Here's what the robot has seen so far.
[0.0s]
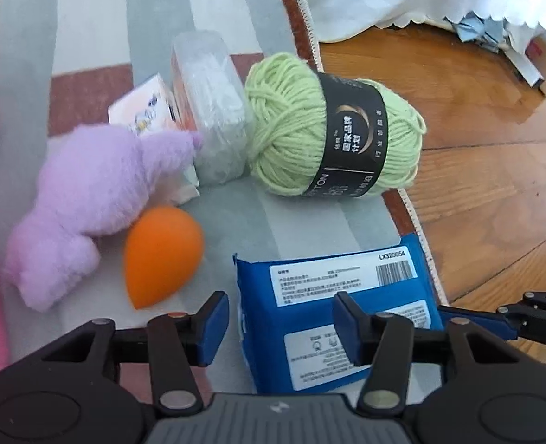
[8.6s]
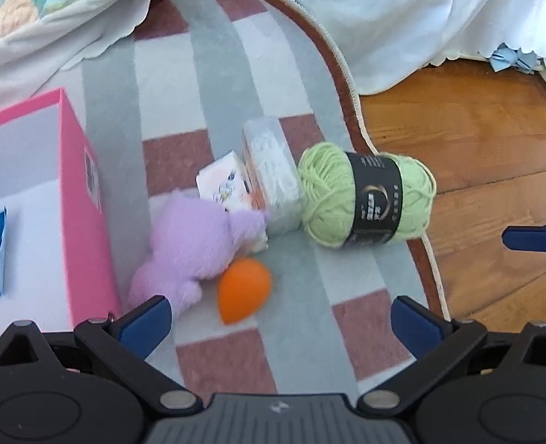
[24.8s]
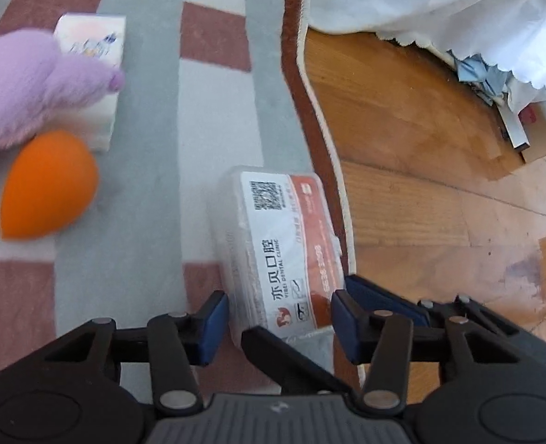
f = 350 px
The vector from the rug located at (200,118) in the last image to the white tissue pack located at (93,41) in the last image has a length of 8.1 cm.
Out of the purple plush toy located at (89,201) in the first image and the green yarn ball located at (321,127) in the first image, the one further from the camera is the green yarn ball.
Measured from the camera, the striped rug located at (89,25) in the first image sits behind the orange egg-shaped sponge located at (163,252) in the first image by 8.8 cm.
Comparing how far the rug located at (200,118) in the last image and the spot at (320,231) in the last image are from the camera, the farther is the rug located at (200,118) in the last image.
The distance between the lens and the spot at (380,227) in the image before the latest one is 26.3 cm.
